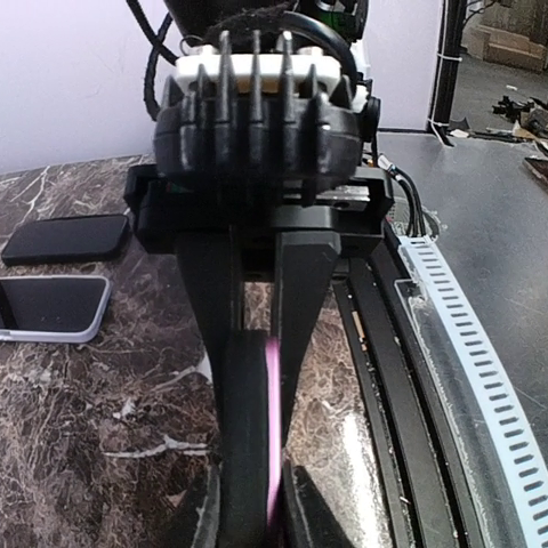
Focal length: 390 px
How much more must the gripper move forward for its fingers to be level with the pale-rimmed phone?
A. 335 mm B. 509 mm C. 220 mm D. 775 mm
Answer: C.
Please say distance from gripper finger tip until the flat black slab.
A. 1089 mm B. 388 mm C. 650 mm D. 231 mm
Answer: B.
